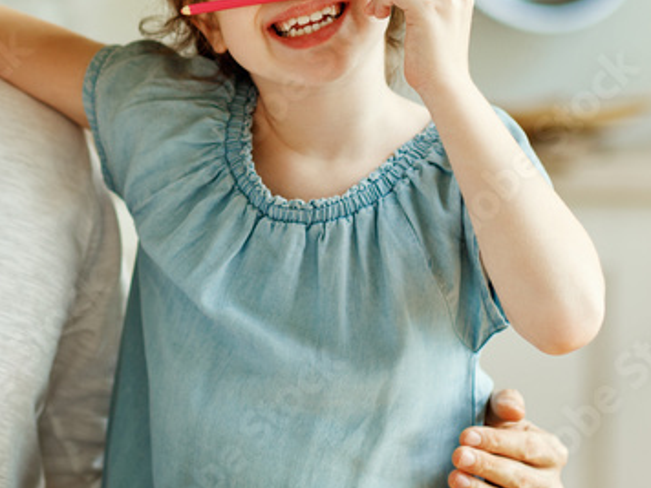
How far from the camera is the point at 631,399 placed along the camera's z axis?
2.78m

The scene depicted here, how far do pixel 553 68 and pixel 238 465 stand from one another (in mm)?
2063

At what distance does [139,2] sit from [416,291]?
1.95m

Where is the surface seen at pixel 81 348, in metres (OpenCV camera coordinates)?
(-0.25, 0.11, 1.62)

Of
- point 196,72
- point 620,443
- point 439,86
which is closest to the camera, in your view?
point 439,86

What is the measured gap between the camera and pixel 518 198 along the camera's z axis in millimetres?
1289

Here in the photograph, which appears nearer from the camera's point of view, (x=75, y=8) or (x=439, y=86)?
(x=439, y=86)

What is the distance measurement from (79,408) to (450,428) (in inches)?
16.8

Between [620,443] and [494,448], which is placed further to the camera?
[620,443]

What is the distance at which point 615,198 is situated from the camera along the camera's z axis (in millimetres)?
2747

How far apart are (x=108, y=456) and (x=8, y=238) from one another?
0.23 m

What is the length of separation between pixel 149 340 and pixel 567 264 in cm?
40

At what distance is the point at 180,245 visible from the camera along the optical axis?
1.43 m

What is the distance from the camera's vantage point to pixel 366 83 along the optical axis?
4.78ft

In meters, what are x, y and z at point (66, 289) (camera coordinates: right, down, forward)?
(-0.26, 0.05, 1.57)

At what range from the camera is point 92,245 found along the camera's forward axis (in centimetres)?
162

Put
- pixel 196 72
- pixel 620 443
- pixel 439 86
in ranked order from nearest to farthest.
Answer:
pixel 439 86 → pixel 196 72 → pixel 620 443

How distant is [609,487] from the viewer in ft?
9.17

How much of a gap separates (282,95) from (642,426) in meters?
1.50

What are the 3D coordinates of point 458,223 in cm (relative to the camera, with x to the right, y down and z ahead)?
(11, -2, 139)

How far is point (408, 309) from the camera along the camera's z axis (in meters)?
1.37

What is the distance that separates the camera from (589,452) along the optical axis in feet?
9.20

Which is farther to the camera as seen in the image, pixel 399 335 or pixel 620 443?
pixel 620 443
